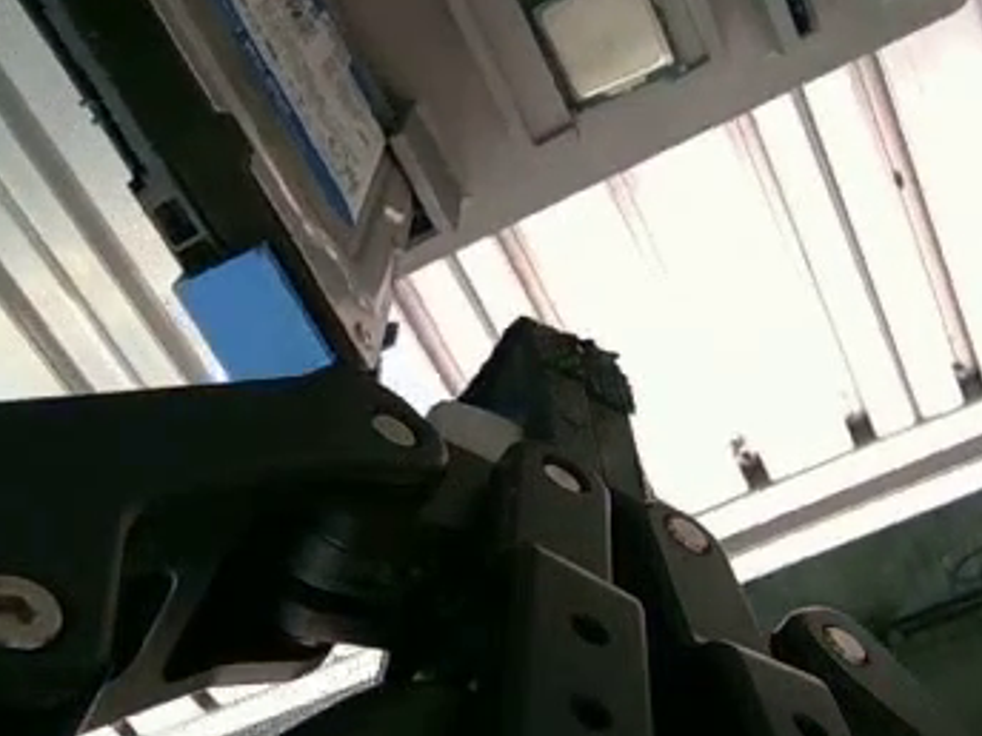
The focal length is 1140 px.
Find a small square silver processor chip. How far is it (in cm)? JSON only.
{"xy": [603, 29], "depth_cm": 32.0}
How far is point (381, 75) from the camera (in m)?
0.335
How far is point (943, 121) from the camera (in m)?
0.348
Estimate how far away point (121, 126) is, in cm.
20.1
